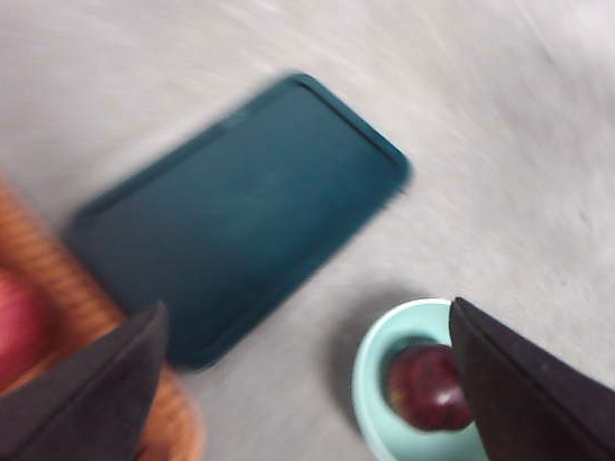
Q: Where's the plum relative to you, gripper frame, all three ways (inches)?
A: 2.9 right, then 6.2 down, then 6.0 forward
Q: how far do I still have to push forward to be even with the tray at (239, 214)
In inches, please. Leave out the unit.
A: 11.3
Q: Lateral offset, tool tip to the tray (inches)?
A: 2.4 left
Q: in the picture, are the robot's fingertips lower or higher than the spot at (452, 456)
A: higher
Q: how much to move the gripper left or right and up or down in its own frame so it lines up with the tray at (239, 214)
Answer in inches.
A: 2.4 left, then 3.8 down
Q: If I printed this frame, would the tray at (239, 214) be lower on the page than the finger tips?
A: no
